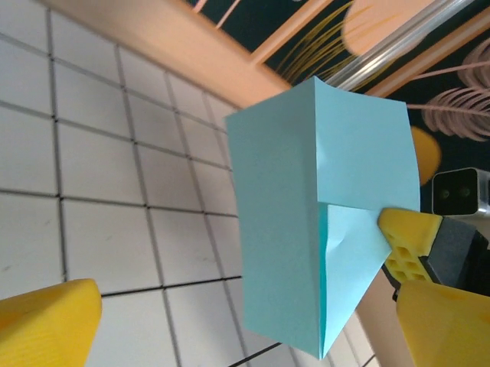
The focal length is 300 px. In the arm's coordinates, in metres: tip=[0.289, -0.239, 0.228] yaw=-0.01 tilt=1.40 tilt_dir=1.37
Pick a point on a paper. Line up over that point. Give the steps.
Paper: at (322, 153)
Going straight down, the gripper lands: below the image
Gap right in the image ≈ 0.068 m
Gap up in the image ≈ 0.134 m
Image right, in the arm's axes = (cos(yaw), sin(yaw)) = (cos(-0.01), sin(-0.01)) = (1.000, -0.010)
Image up, in the arm's axes = (-sin(yaw), cos(yaw)) = (0.010, 1.000)
Move = gap right × image right + gap up × image up = 0.068 × (1.000, -0.010) + 0.134 × (0.010, 1.000) = (0.069, 0.133) m
Goal = tip + move = (0.289, -0.239) + (0.069, 0.133) = (0.358, -0.106) m
Length of the move = √(0.069² + 0.133²) = 0.150 m
Already lined up (within 0.02 m)? 0.150 ≥ 0.02, so no
